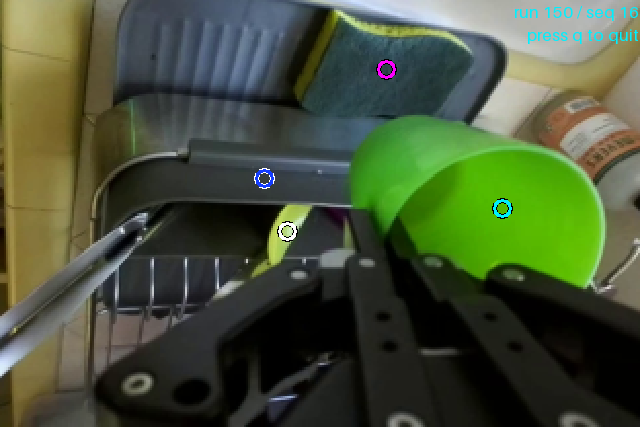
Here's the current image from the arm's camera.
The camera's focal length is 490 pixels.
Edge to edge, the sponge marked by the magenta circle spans 6.9 cm.
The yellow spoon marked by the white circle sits 30.4 cm from the camera.
